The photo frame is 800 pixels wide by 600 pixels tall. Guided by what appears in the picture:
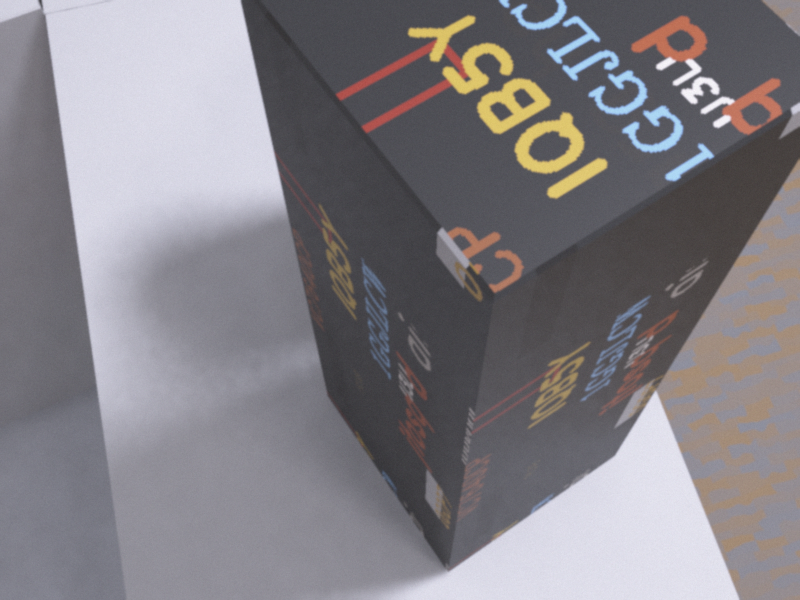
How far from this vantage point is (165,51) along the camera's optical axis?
40.6 centimetres

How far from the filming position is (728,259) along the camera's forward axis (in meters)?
0.20

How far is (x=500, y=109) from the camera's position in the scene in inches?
5.91

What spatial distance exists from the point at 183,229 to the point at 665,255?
0.24 metres

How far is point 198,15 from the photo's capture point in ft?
1.36

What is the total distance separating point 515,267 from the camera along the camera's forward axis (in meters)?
0.14

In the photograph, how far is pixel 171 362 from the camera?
346 mm

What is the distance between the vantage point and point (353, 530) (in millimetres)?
320

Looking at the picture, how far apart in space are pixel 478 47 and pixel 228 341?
214mm

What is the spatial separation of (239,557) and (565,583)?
10.3 cm

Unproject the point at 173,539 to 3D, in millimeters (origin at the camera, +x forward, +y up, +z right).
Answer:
(320, -77, -73)

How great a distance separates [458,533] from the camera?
26.8 cm

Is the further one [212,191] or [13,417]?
[13,417]

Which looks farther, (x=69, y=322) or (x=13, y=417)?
(x=13, y=417)

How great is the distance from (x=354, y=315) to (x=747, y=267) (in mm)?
1320

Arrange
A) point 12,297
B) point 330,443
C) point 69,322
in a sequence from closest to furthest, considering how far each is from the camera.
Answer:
point 330,443 → point 12,297 → point 69,322

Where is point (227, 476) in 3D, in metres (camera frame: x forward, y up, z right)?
(0.328, -0.058, -0.057)

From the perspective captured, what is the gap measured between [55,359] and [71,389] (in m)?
0.05

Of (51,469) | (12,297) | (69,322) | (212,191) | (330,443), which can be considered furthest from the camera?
(51,469)

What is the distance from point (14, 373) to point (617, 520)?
46.5 centimetres

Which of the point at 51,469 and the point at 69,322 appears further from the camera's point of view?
the point at 51,469

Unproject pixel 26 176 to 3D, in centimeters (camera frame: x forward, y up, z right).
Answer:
(50.1, 6.2, -18.7)

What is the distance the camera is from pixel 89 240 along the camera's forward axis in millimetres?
368
